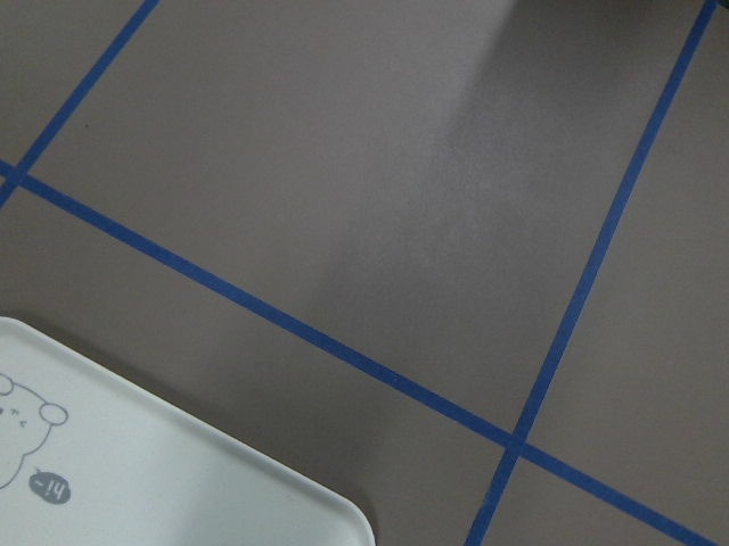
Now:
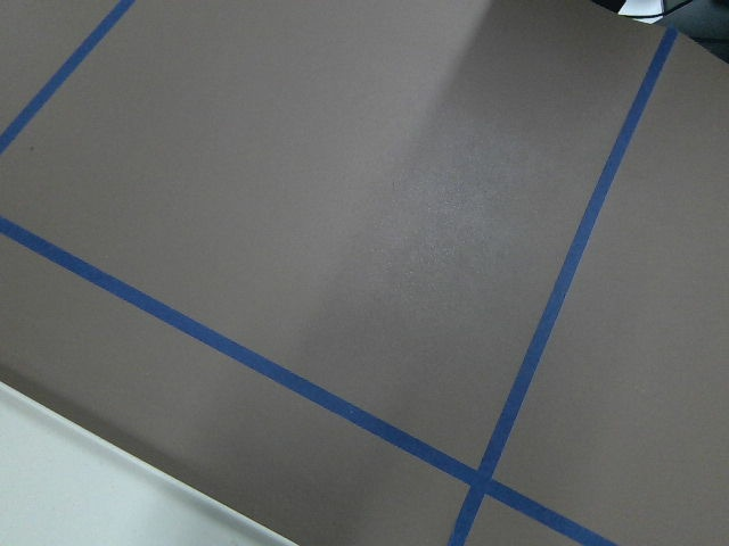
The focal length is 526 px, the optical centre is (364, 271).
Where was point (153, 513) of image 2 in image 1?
[212, 469]
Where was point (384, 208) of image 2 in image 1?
[423, 184]
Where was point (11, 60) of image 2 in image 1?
[60, 38]
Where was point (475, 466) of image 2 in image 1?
[509, 430]
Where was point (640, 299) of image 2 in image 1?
[671, 273]
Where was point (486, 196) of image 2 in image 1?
[523, 171]
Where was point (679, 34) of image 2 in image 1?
[718, 7]
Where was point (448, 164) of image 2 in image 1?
[485, 140]
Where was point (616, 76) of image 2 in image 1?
[654, 51]
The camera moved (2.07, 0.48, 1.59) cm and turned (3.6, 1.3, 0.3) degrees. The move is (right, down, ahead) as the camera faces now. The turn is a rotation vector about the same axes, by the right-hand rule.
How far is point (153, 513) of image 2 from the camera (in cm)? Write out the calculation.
Same point in image 1: (212, 469)
Lens distortion: small
With the camera's turn undone = (212, 469) rotated by (-3.6, -1.3, -0.3) degrees = (196, 510)
Disparity in x = 196 − 153 = 43 px
Pixels from centre = 196 − 364 = -168 px
Depth = (focal length × move right − pixels from centre × move ahead) / disparity = (526 × 2.07 − (-168) × 1.59) / 43 = (1088.82 − (-267.12)) / 43 = 1355.94 / 43 = 31.5 cm
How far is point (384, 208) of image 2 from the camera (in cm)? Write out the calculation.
Same point in image 1: (423, 184)
Lens distortion: small
With the camera's turn undone = (423, 184) rotated by (-3.6, -1.3, -0.3) degrees = (410, 218)
Disparity in x = 410 − 384 = 26 px
Pixels from centre = 410 − 364 = 46 px
Depth = (focal length × move right − pixels from centre × move ahead) / disparity = (526 × 2.07 − 46 × 1.59) / 26 = (1088.82 − 73.14) / 26 = 1015.68 / 26 = 39.1 cm
